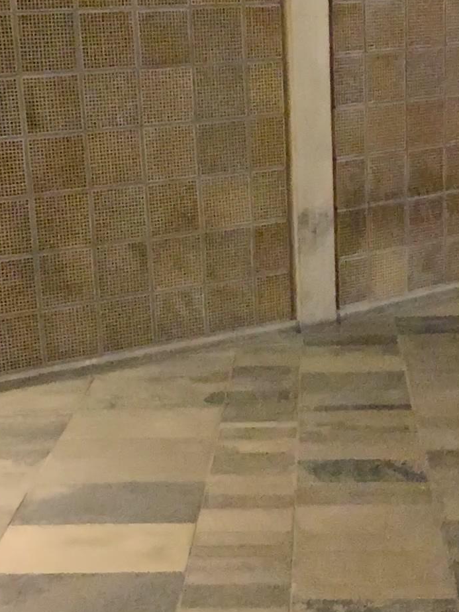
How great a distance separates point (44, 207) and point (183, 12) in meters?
1.03

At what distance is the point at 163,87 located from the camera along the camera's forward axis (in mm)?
4575

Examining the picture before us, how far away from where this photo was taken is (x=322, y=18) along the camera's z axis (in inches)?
188

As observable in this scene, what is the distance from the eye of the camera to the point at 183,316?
493 centimetres

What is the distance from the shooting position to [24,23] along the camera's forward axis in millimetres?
4264

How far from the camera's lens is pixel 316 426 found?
4.07m

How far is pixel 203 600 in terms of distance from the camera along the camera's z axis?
2.99 m

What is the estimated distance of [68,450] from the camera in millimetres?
3964

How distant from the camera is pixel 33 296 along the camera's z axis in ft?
15.1

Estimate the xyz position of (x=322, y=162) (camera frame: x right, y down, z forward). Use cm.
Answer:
(44, -68, 493)

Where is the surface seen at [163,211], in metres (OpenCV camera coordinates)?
(-0.30, -0.42, 4.74)

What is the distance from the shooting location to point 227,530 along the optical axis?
3350 mm

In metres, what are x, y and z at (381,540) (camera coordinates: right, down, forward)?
(0.46, 0.70, 3.23)
